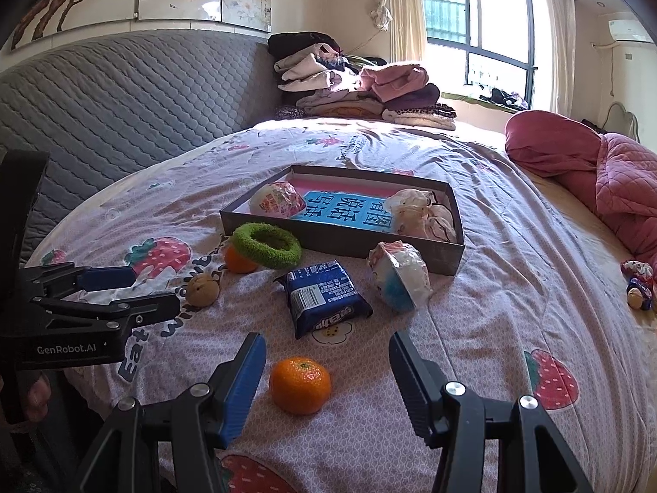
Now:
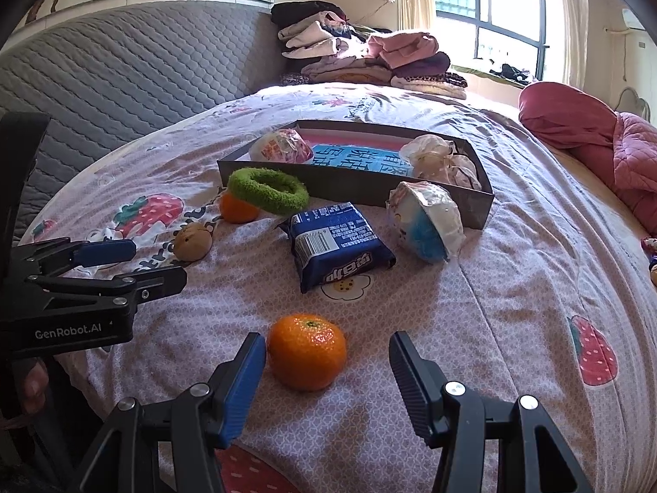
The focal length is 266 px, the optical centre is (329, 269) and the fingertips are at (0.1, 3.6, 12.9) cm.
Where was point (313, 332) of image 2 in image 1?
[305, 372]
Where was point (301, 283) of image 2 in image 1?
[296, 330]
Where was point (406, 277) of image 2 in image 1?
[381, 324]
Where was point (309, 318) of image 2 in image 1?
[302, 360]
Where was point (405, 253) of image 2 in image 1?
[381, 304]
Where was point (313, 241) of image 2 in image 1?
[305, 297]
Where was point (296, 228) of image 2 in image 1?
[291, 285]
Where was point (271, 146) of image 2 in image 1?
[268, 200]
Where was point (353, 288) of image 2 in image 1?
[337, 334]
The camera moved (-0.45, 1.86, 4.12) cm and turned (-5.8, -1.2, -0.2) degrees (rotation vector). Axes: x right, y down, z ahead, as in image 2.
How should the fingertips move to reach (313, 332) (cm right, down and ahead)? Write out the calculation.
In image 1: (305, 372)
Lens distortion: too large to triangulate
Depth ≈ 12.3 cm
Right of the camera = (x - centre x) · depth / focal length = (313 - 329) · 12.3 / 266 = -0.7 cm
Down from the camera = (y - centre y) · depth / focal length = (332 - 269) · 12.3 / 266 = 2.9 cm
Offset = (right, down, depth) - fingertips = (-0.7, 2.9, 12.3) - (0.1, 3.6, 12.9) = (-0.8, -0.7, -0.6) cm
Between the fingers? yes
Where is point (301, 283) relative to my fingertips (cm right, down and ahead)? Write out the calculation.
In image 1: (296, 330)
Lens distortion: too large to triangulate
Depth ≈ 16.6 cm
Right of the camera = (x - centre x) · depth / focal length = (301 - 329) · 16.6 / 266 = -1.7 cm
Down from the camera = (y - centre y) · depth / focal length = (283 - 269) · 16.6 / 266 = 0.9 cm
Offset = (right, down, depth) - fingertips = (-1.7, 0.9, 16.6) - (0.1, 3.6, 12.9) = (-1.8, -2.7, 3.7) cm
Between the fingers? no
